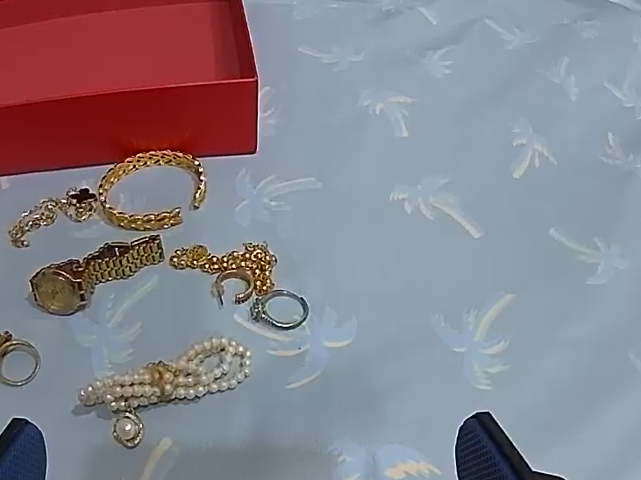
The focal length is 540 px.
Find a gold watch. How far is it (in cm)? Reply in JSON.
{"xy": [61, 287], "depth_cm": 22.8}
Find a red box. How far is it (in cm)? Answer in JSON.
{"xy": [115, 62], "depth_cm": 38.1}
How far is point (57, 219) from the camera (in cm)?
27.4
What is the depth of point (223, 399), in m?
0.209
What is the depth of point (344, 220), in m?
0.274
